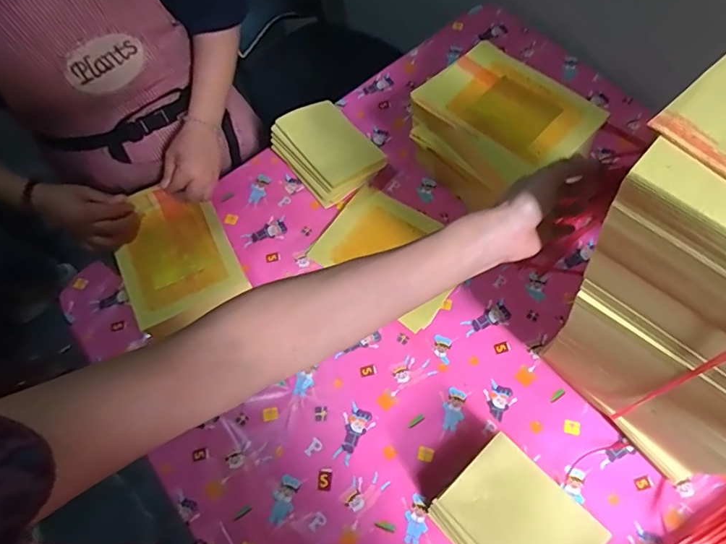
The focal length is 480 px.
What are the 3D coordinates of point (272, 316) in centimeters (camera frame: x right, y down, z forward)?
(-6.4, 3.3, 35.2)

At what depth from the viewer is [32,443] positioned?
0.769 feet

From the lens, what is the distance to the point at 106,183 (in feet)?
2.752

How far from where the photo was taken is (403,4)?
158.4 cm

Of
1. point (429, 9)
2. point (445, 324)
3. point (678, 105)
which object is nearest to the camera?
point (678, 105)

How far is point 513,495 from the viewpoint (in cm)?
53.5

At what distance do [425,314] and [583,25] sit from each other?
76.5 centimetres

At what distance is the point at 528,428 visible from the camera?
0.641m

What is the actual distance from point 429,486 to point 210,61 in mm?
692

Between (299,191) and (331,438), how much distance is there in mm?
418

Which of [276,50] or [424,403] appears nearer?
[424,403]

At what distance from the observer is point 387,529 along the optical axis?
610mm

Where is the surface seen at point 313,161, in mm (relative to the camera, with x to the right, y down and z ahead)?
(-78, -179, 789)

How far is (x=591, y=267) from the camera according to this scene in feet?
1.284

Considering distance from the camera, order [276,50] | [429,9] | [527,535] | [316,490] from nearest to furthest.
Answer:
1. [527,535]
2. [316,490]
3. [276,50]
4. [429,9]

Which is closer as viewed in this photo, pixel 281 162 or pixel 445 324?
pixel 445 324

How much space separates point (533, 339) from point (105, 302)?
674 mm

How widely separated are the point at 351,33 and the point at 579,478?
1421 mm

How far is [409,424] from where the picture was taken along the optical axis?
0.663 metres

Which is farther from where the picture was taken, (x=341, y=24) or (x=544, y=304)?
(x=341, y=24)

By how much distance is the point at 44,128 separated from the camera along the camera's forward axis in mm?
786

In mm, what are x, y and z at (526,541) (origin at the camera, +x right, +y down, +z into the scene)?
(184, 302, 514)

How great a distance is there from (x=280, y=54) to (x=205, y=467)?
119.5cm
